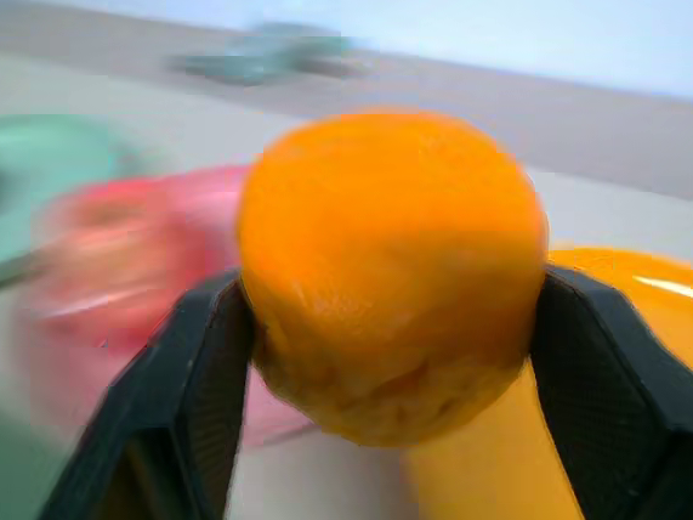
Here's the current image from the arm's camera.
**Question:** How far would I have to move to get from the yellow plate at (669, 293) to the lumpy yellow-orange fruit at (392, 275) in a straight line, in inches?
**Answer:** Somewhere around 9.4 inches.

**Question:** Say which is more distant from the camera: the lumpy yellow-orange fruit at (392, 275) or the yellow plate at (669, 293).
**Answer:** Farther: the yellow plate

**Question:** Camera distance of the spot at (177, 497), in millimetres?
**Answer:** The depth is 62 millimetres.

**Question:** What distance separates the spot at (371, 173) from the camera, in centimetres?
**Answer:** It's roughly 7.9 centimetres from the lens.

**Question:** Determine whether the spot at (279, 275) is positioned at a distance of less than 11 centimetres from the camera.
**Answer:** yes

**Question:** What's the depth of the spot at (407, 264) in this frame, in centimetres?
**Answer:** Maybe 7.3 centimetres.

